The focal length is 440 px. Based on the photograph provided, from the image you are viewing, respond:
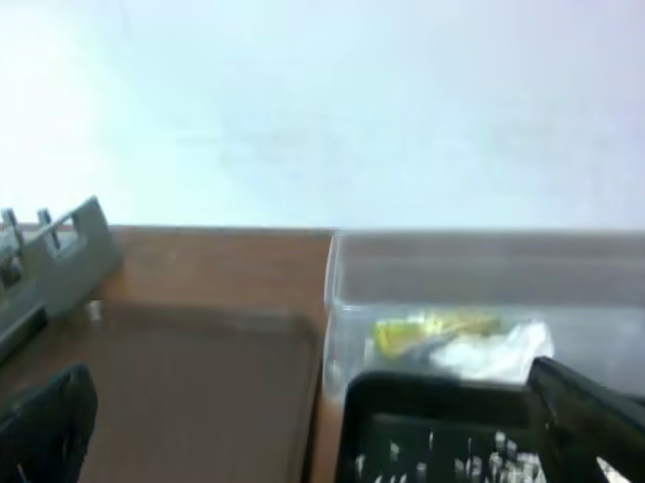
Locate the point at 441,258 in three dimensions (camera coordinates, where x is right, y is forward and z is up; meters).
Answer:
(0.112, 0.421, -0.016)

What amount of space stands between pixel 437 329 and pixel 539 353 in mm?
82

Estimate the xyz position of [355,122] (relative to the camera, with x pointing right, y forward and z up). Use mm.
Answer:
(43, 589, 160)

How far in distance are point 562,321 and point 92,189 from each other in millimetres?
668

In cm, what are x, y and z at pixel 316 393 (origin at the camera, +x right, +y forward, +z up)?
(-0.6, 38.1, -13.3)

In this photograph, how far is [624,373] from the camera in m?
0.371

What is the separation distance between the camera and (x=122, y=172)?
2.161 feet

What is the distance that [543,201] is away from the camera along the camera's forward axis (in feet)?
2.007

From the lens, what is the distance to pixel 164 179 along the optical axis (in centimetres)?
65.7

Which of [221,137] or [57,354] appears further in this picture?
[221,137]

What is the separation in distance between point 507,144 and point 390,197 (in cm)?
16.7

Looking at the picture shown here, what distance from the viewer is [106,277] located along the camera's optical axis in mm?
566

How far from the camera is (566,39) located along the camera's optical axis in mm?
519

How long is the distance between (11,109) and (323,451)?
665 mm

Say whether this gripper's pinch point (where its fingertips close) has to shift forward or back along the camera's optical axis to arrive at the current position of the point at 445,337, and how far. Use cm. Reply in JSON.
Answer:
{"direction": "forward", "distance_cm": 28.7}

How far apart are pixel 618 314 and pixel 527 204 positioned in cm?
22.9

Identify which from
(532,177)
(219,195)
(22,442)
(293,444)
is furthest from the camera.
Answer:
(219,195)

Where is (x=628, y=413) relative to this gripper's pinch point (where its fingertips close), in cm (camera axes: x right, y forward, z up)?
(5.2, -2.6, 0.8)

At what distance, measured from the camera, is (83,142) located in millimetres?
643

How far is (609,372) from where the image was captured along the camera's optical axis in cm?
37.0

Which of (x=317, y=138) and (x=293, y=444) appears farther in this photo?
(x=317, y=138)

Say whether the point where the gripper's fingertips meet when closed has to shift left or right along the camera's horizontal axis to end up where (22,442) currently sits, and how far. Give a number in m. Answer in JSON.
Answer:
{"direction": "left", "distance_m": 0.046}

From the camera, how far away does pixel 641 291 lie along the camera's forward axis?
0.420 metres

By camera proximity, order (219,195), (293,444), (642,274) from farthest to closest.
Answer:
1. (219,195)
2. (642,274)
3. (293,444)

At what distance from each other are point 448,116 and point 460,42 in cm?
8.8

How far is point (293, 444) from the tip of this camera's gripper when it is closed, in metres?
0.271

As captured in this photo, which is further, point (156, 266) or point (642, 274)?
point (156, 266)
